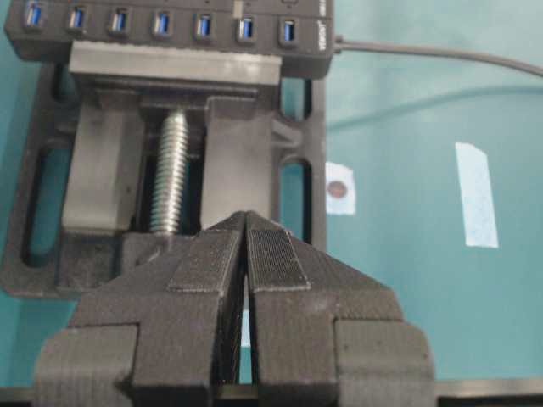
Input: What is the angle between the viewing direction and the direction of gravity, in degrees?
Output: 21
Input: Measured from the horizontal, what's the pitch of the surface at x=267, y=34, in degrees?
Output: 7
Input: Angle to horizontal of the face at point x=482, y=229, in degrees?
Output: 0
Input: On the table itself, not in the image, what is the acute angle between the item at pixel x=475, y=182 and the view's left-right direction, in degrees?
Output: 89
